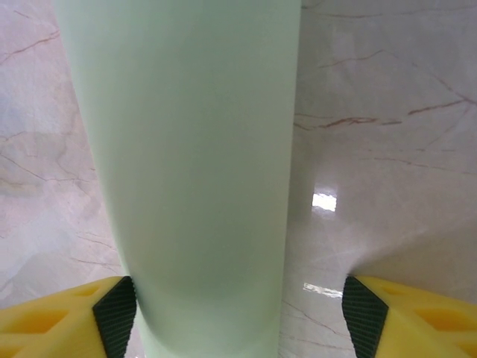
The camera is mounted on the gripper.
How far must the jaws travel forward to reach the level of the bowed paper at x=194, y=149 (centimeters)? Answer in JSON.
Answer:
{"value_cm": 0.6}
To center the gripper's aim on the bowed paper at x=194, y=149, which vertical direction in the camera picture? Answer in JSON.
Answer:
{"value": "up"}
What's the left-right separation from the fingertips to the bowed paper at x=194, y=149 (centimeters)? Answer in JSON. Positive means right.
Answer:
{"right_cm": -1.2}
